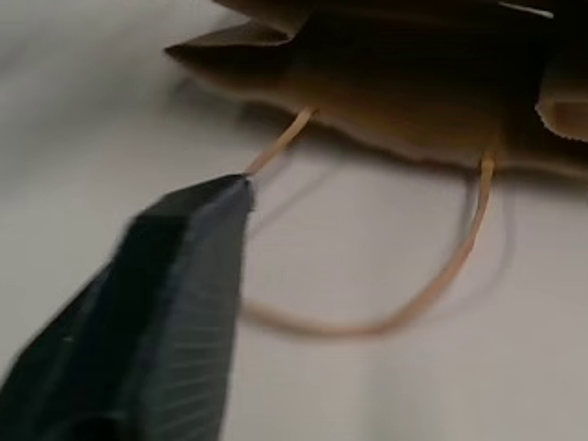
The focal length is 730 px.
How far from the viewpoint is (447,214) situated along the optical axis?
258 mm

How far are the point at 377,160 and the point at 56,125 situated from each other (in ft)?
0.444

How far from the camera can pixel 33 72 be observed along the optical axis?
34.9 centimetres

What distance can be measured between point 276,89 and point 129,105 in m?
0.068

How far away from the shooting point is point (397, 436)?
190mm

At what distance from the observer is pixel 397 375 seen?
0.206 m

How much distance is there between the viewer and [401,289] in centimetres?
23.1

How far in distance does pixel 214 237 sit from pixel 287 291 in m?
0.158

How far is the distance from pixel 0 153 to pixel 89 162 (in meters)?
0.038

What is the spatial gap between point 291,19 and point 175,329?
25.8cm

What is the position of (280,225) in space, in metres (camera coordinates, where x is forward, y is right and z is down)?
(0.260, -0.004, 0.001)

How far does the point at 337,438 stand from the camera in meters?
0.191

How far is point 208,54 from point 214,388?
256 mm

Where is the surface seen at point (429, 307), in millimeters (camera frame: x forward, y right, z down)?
(227, 43, 27)

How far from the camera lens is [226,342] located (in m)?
0.085

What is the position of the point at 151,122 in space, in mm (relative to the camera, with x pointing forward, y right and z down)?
(309, -59, -41)

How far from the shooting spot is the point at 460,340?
0.704 ft

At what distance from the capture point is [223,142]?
294mm
